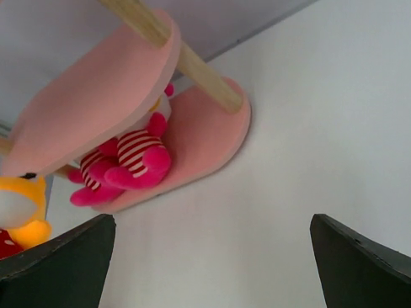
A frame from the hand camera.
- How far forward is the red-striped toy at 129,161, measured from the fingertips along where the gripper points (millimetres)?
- 280 mm.
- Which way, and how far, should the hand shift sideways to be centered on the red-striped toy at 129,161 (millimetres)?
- 142 mm to the left.
